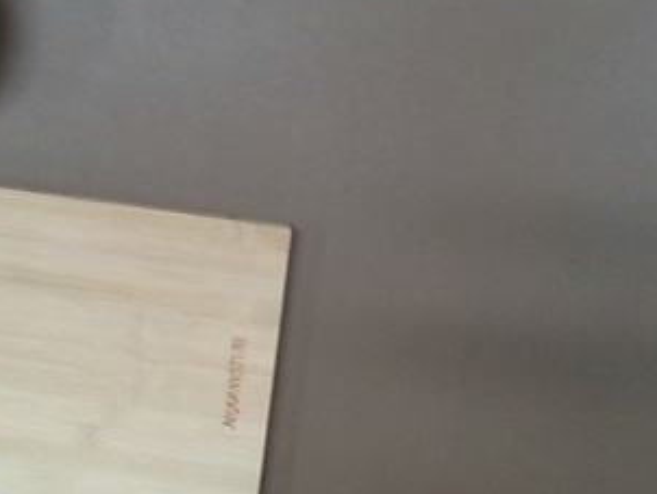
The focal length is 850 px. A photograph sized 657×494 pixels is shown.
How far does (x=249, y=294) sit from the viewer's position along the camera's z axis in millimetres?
599

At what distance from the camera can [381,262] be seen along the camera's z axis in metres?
0.606

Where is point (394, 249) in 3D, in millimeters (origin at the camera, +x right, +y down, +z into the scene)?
(47, 1, 604)

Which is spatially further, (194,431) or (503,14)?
(194,431)

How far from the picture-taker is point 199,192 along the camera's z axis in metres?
0.599

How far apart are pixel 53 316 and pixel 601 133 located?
0.409 metres

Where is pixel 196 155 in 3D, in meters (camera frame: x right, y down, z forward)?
(-0.094, -0.065, 0.595)

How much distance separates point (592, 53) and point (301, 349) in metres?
0.290

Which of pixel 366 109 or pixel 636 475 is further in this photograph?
pixel 636 475

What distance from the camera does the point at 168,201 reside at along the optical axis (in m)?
0.601

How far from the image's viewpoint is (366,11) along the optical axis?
575mm

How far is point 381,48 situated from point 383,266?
0.500 ft

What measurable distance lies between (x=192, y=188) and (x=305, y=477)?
9.15 inches

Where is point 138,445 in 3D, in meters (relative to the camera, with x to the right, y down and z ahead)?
(-0.141, 0.146, 0.623)

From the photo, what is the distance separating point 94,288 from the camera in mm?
602

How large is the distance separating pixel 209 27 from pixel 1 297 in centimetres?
24.6

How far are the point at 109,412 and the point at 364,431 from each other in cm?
18.8

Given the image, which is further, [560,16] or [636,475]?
[636,475]

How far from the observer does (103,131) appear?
1.947 feet

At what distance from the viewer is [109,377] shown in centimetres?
61.4

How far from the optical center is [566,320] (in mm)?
610
